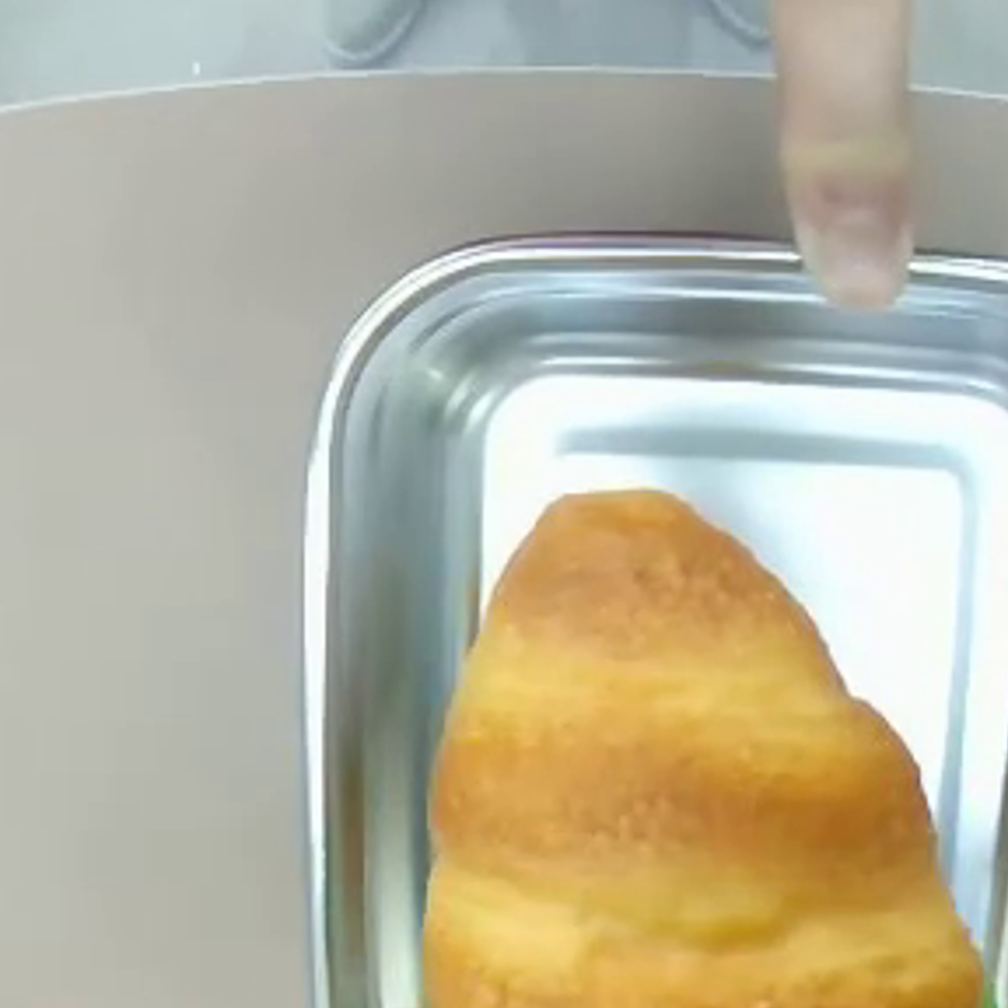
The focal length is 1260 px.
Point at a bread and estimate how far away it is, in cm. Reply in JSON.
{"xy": [698, 957], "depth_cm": 10.8}
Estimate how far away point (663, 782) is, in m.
0.110
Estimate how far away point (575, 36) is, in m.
1.059
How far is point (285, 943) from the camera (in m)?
0.239
